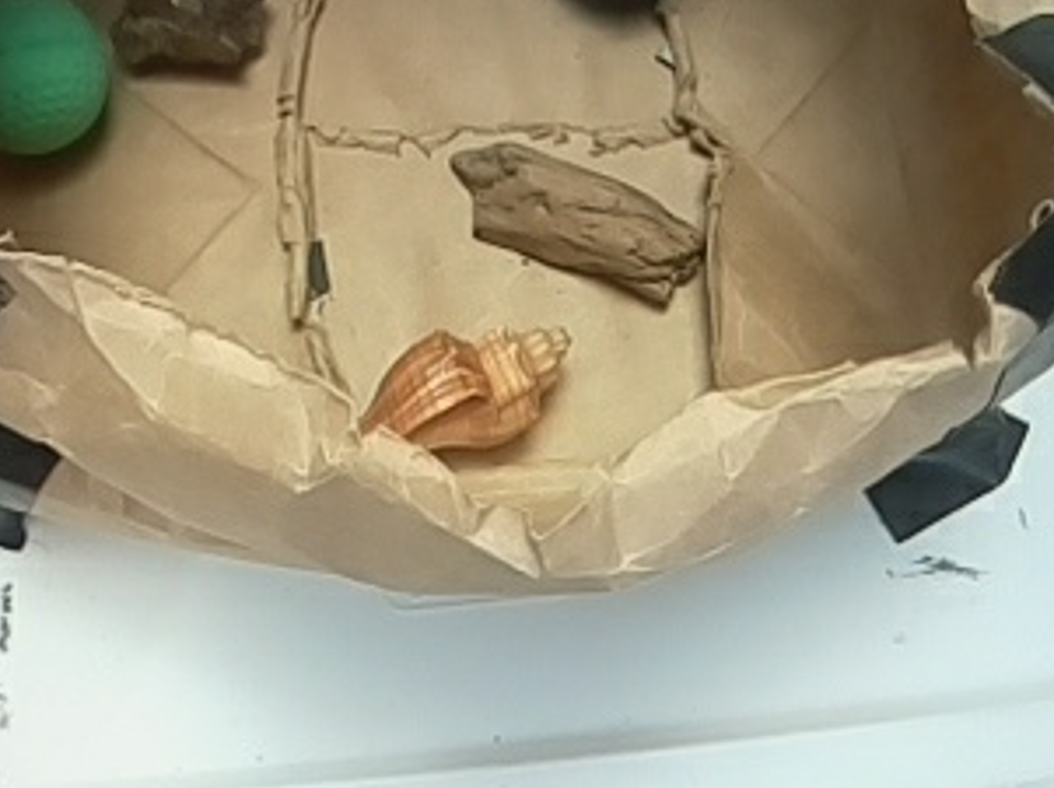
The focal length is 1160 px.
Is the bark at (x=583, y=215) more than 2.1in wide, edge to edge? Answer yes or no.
No
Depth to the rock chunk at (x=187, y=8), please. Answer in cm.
Approximately 28.0cm.
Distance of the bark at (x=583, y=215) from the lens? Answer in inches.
Its depth is about 11.5in.
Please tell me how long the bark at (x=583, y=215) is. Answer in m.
Looks like 0.068m.
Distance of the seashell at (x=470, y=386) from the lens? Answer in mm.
It's roughly 266mm from the lens.
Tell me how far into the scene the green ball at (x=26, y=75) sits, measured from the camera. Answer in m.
Around 0.275m.
